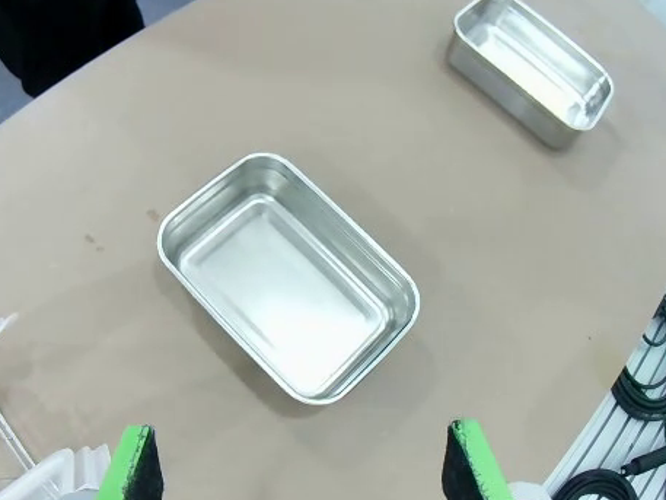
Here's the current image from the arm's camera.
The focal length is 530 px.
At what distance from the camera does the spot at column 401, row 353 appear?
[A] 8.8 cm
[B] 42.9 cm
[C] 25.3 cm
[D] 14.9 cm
B
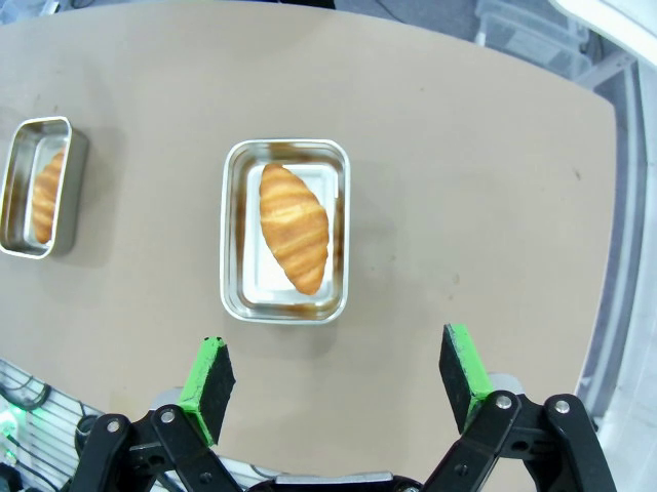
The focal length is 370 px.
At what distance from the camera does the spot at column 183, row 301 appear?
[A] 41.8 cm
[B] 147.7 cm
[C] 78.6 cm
A
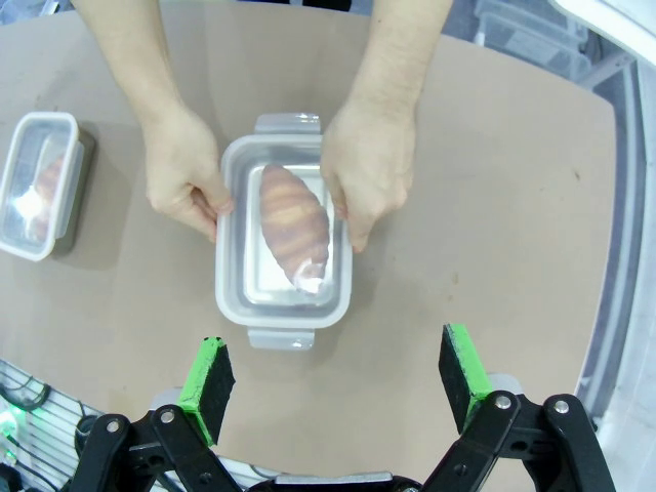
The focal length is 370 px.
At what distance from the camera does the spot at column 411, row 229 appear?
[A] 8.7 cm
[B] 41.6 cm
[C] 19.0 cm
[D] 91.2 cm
B
